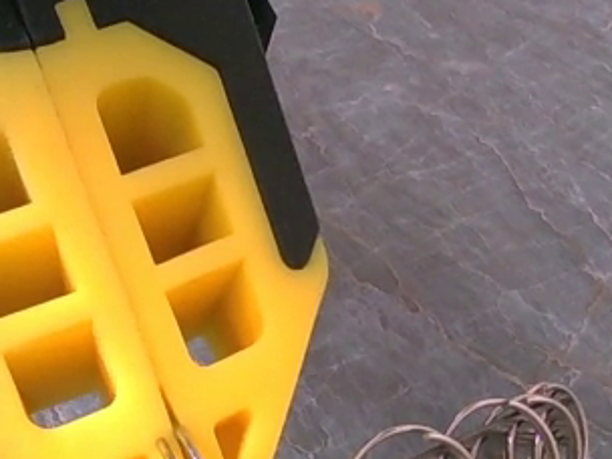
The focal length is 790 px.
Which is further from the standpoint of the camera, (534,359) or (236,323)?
(534,359)

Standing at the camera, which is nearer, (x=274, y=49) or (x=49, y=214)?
(x=49, y=214)

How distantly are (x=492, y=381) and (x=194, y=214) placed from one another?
0.221 meters

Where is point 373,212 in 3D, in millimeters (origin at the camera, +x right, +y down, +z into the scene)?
(30, -7, 360)

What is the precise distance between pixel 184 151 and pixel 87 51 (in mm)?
17

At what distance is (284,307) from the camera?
0.098 meters

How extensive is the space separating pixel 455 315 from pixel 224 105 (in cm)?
23.8

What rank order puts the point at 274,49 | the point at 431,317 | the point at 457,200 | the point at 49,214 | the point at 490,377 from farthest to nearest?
1. the point at 274,49
2. the point at 457,200
3. the point at 431,317
4. the point at 490,377
5. the point at 49,214

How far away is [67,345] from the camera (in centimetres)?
9.0

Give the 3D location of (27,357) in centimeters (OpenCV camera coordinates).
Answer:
(-3.2, 1.5, 8.7)

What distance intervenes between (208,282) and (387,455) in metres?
0.194

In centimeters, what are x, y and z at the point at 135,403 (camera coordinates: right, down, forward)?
(-2.0, 2.0, 8.8)

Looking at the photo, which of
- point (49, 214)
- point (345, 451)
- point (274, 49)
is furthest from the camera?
point (274, 49)

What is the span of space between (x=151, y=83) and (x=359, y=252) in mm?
254

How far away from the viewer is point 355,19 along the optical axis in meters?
0.478

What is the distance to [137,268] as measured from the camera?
9.0cm

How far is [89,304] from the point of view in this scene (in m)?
0.086

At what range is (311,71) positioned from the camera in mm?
439

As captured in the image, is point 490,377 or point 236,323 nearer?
point 236,323

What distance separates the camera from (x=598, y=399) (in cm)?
29.1

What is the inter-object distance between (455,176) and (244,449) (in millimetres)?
299

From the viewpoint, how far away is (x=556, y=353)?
1.004ft

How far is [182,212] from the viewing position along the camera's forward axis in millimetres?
98
